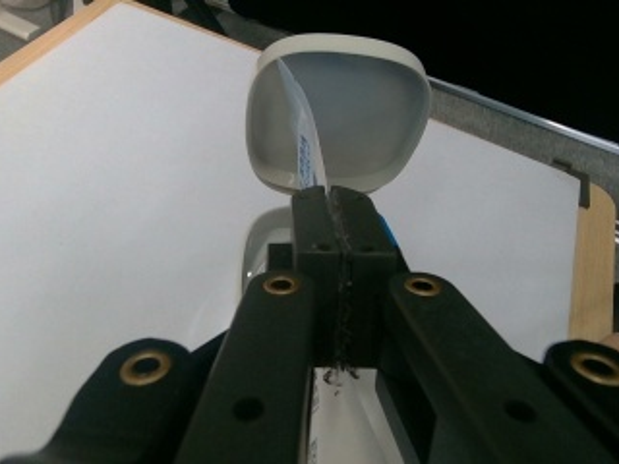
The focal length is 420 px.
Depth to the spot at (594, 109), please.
123.6 centimeters.
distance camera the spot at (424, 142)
39.3 centimeters.
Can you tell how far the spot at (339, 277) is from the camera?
9.0 centimeters.
